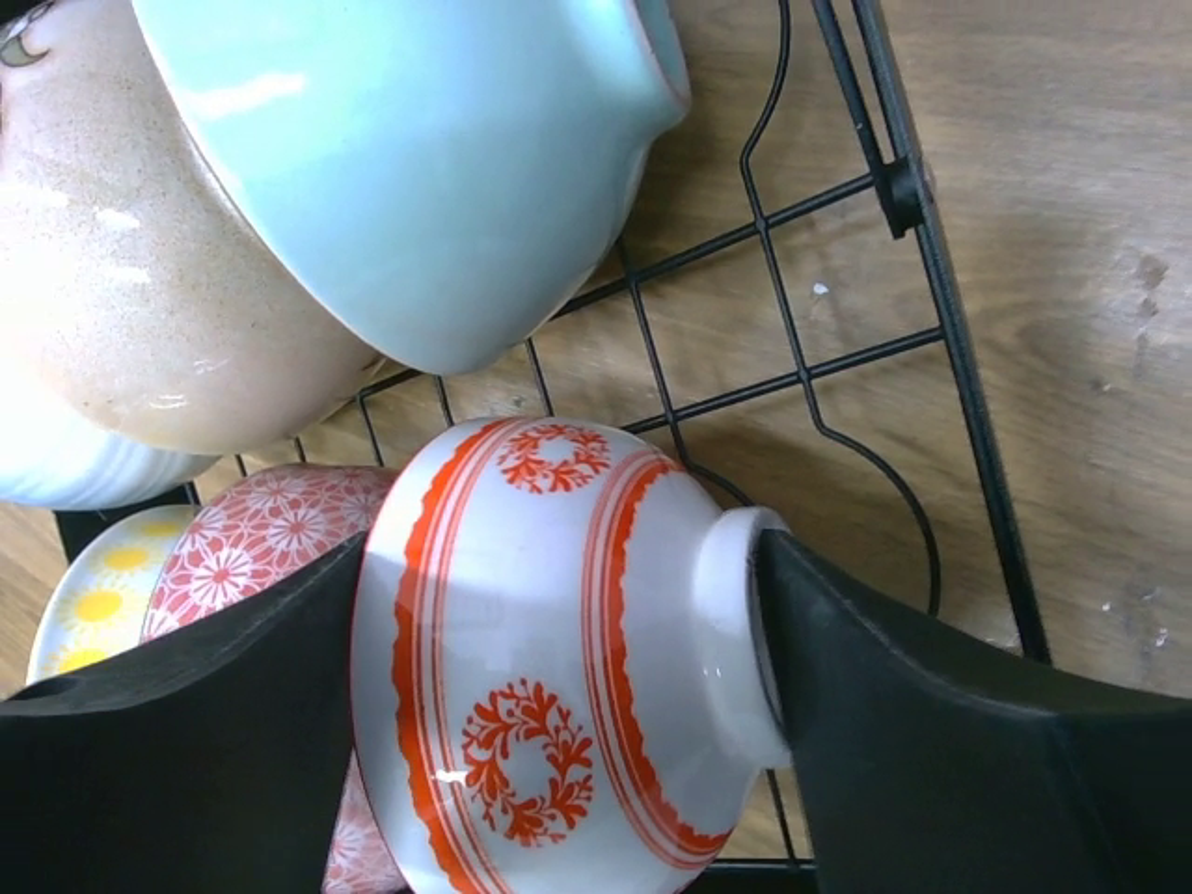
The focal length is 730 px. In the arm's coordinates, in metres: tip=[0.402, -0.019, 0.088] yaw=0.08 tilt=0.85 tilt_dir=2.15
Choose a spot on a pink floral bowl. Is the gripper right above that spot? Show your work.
Pink floral bowl: at (261, 541)
Spot straight below the gripper: (571, 547)
Gap right in the image ≈ -0.065 m
Gap up in the image ≈ -0.001 m
Image right, in the arm's axes = (cos(yaw), sin(yaw)) = (cos(0.08), sin(0.08)) = (0.997, 0.080)
Image up, in the arm's axes = (-sin(yaw), cos(yaw)) = (-0.080, 0.997)
Move = gap right × image right + gap up × image up = -0.065 × (0.997, 0.080) + (-0.001) × (-0.080, 0.997) = (-0.065, -0.006) m
Target = tip + move = (0.402, -0.019) + (-0.065, -0.006) = (0.337, -0.025) m
Distance to move = √((-0.065)² + (-0.006)²) = 0.065 m
Lined up (within 0.02 m)? 0.065 ≥ 0.02, so no
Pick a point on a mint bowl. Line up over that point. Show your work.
Mint bowl: at (429, 168)
Spot straight below the gripper: (571, 547)
Gap right in the image ≈ -0.008 m
Gap up in the image ≈ 0.069 m
Image right, in the arm's axes = (cos(yaw), sin(yaw)) = (cos(0.08), sin(0.08)) = (0.997, 0.080)
Image up, in the arm's axes = (-sin(yaw), cos(yaw)) = (-0.080, 0.997)
Move = gap right × image right + gap up × image up = -0.008 × (0.997, 0.080) + 0.069 × (-0.080, 0.997) = (-0.013, 0.068) m
Target = tip + move = (0.402, -0.019) + (-0.013, 0.068) = (0.389, 0.049) m
Distance to move = √((-0.013)² + 0.068²) = 0.069 m
Lined up already (within 0.02 m)? 0.069 ≥ 0.02, so no
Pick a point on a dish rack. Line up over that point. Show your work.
Dish rack: at (900, 192)
Spot straight below the gripper: (571, 547)
Gap right in the image ≈ 0.058 m
Gap up in the image ≈ 0.066 m
Image right, in the arm's axes = (cos(yaw), sin(yaw)) = (cos(0.08), sin(0.08)) = (0.997, 0.080)
Image up, in the arm's axes = (-sin(yaw), cos(yaw)) = (-0.080, 0.997)
Move = gap right × image right + gap up × image up = 0.058 × (0.997, 0.080) + 0.066 × (-0.080, 0.997) = (0.053, 0.070) m
Target = tip + move = (0.402, -0.019) + (0.053, 0.070) = (0.455, 0.051) m
Distance to move = √(0.053² + 0.070²) = 0.088 m
Lined up already (within 0.02 m)? 0.088 ≥ 0.02, so no
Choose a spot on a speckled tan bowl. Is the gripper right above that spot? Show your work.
Speckled tan bowl: at (131, 317)
Spot straight below the gripper: (571, 547)
Gap right in the image ≈ -0.082 m
Gap up in the image ≈ 0.048 m
Image right, in the arm's axes = (cos(yaw), sin(yaw)) = (cos(0.08), sin(0.08)) = (0.997, 0.080)
Image up, in the arm's axes = (-sin(yaw), cos(yaw)) = (-0.080, 0.997)
Move = gap right × image right + gap up × image up = -0.082 × (0.997, 0.080) + 0.048 × (-0.080, 0.997) = (-0.086, 0.041) m
Target = tip + move = (0.402, -0.019) + (-0.086, 0.041) = (0.316, 0.022) m
Distance to move = √((-0.086)² + 0.041²) = 0.095 m
Lined up (within 0.02 m)? 0.095 ≥ 0.02, so no
